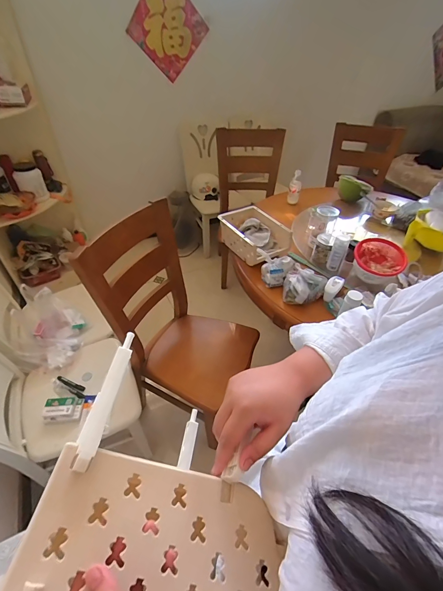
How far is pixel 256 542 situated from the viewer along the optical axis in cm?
30.7

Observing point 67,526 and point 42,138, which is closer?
point 67,526

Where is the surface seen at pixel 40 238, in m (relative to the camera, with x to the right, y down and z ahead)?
(-1.318, -0.413, 2.137)

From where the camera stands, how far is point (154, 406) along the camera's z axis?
4.777 feet

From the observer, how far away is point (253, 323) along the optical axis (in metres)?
2.075

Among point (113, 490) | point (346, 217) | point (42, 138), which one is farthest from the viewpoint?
point (42, 138)

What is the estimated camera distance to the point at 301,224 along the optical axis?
1.331 m

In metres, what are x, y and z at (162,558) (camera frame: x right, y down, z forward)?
(-0.053, 0.236, 0.264)

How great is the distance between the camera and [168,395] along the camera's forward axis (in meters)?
1.296

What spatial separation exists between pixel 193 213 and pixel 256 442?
2.311 m

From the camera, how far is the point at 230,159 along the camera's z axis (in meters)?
2.075

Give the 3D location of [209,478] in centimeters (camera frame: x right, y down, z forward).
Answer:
(-1.3, 20.2, 32.3)

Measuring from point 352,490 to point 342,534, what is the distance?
3.2 cm

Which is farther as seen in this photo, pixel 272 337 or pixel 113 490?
pixel 272 337

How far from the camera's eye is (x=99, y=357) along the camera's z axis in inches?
51.52

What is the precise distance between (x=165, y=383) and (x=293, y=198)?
1132 millimetres

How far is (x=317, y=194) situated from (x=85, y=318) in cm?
134.7

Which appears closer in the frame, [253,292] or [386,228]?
[253,292]

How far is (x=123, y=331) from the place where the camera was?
3.510ft

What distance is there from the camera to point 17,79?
169.1 centimetres

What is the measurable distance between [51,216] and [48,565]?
2313mm

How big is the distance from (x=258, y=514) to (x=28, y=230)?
2.358m

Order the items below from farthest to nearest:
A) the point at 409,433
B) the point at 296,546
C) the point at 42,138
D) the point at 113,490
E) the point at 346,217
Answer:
the point at 42,138 > the point at 346,217 > the point at 113,490 > the point at 296,546 > the point at 409,433
